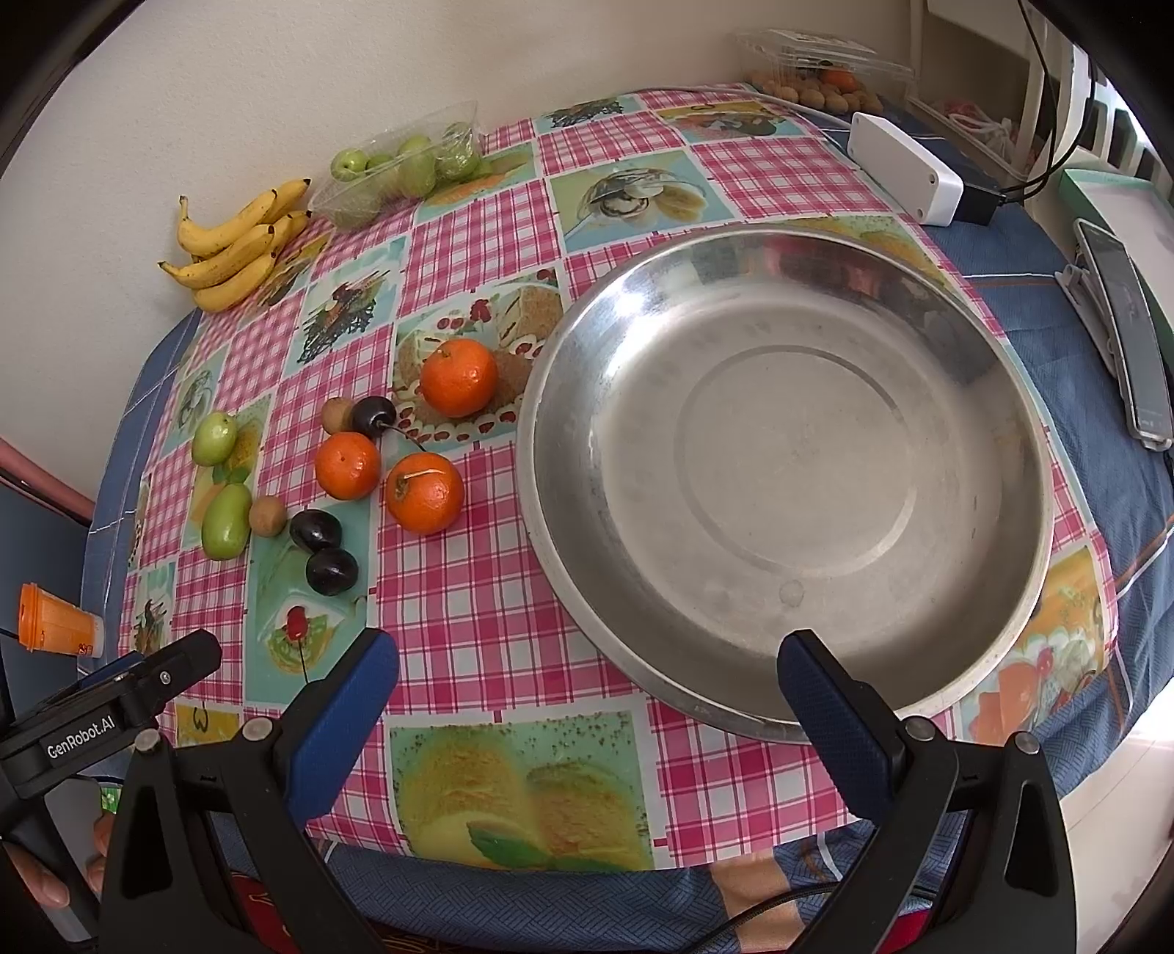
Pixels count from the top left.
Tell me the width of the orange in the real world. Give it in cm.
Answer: 3.6 cm.
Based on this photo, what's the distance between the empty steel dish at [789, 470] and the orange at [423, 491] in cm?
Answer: 15.4 cm.
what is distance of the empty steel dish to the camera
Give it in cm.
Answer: 17.4 cm.
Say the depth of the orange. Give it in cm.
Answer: 18.1 cm.
